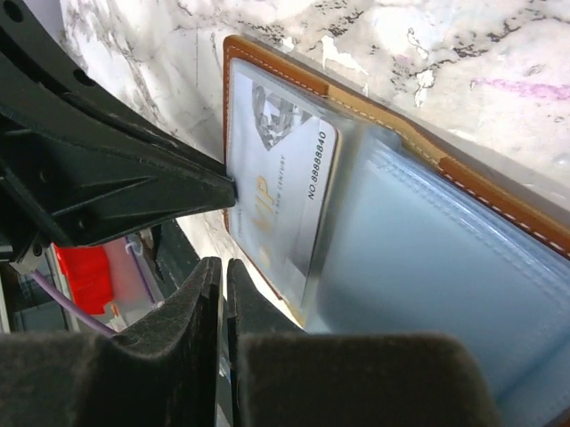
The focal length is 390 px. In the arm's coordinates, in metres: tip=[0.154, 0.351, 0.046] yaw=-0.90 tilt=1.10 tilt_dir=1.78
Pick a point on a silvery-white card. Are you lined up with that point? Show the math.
Silvery-white card: at (281, 138)
Spot straight below the gripper: (276, 248)
Gap right in the image: about 0.004 m
Gap up in the image: about 0.048 m
Image right, in the arm's axes = (cos(yaw), sin(yaw)) = (cos(-0.90), sin(-0.90)) = (0.622, -0.783)
Image up, in the arm's axes = (-sin(yaw), cos(yaw)) = (0.783, 0.622)
Move = gap right * image right + gap up * image up = 0.004 * (0.622, -0.783) + 0.048 * (0.783, 0.622) = (0.040, 0.027) m
Goal = tip + move = (0.154, 0.351) + (0.040, 0.027) = (0.194, 0.378) m
Length of the move = sqrt(0.040^2 + 0.027^2) = 0.048 m
Lined up (within 0.02 m)? 0.048 >= 0.02, so no
